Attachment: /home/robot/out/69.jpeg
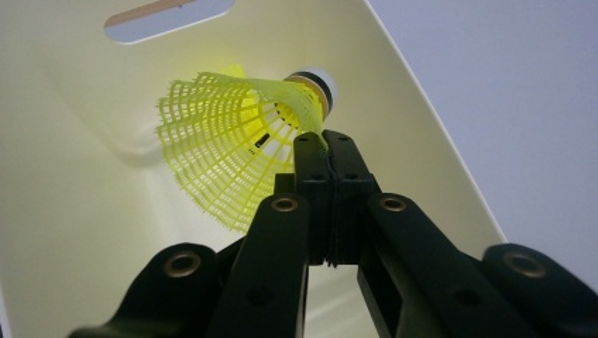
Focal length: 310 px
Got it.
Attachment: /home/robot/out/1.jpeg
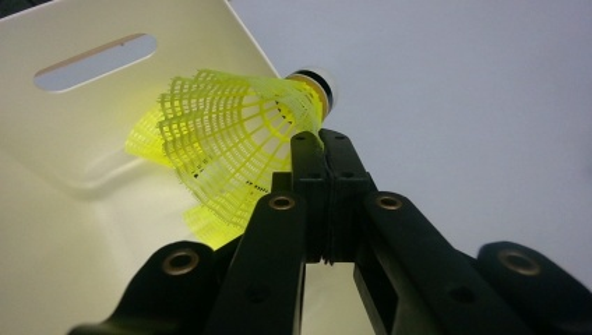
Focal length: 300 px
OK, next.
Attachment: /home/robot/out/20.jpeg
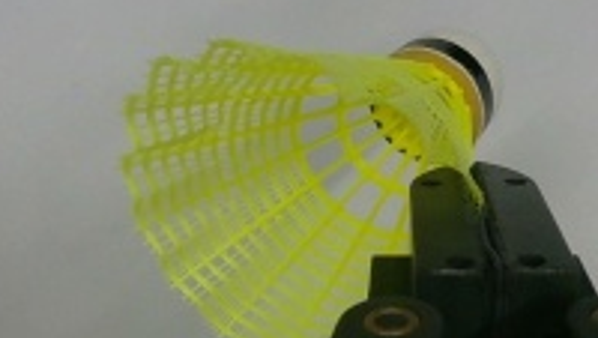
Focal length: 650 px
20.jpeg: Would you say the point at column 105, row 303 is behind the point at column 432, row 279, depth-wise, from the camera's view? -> Yes.
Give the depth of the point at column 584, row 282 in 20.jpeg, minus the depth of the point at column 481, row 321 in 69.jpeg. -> 3.6 centimeters.
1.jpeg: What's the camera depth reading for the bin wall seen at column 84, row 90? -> 22.6 centimeters.
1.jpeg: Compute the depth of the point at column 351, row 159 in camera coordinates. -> 9.9 centimeters.
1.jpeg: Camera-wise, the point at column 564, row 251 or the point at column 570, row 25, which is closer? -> The point at column 564, row 251.
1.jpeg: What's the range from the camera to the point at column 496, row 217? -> 30.7 centimeters.
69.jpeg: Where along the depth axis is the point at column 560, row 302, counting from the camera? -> 5.3 centimeters.
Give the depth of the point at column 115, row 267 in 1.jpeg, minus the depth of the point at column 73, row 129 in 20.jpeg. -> 3.8 centimeters.
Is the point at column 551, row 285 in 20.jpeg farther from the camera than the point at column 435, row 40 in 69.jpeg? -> No.
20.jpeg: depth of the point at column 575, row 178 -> 20.3 centimeters.
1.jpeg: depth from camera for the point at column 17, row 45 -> 18.1 centimeters.
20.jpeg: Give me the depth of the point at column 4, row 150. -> 22.1 centimeters.
